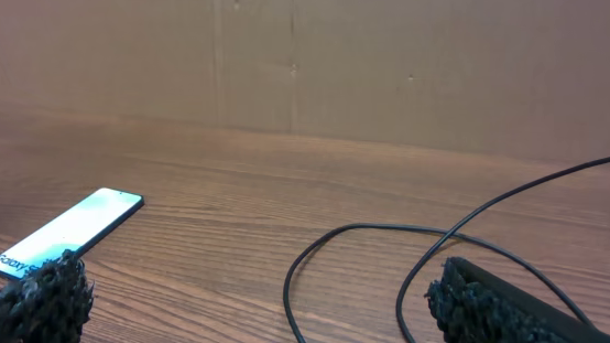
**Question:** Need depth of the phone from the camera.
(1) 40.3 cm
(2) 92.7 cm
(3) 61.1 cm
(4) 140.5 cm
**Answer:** (1)

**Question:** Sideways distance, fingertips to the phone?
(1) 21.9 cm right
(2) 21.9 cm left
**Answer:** (2)

